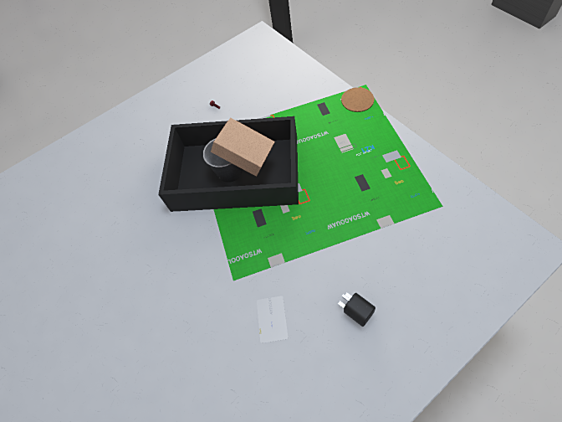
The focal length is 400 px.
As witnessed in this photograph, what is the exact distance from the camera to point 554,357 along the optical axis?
1233 mm

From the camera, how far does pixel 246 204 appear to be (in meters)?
0.906

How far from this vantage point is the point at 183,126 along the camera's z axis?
963mm

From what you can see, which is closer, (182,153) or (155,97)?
(182,153)

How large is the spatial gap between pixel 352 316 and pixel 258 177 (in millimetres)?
397

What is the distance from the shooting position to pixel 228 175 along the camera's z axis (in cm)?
92.1

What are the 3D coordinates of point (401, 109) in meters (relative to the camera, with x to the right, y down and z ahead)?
(0.557, -0.473, 1.815)

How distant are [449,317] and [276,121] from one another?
56.9 centimetres

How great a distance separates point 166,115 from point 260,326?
0.641 m

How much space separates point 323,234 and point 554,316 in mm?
981

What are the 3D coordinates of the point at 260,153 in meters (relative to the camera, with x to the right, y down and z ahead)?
(-0.045, -0.125, 0.864)

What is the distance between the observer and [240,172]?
0.949m

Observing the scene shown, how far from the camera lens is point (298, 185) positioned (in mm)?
927

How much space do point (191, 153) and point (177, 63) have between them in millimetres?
1351

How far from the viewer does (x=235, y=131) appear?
2.856ft

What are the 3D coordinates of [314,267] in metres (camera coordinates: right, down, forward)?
(0.071, 0.118, 0.825)

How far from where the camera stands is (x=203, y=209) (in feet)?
3.040

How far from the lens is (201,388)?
73.5cm

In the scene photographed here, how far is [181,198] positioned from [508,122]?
152.1 centimetres
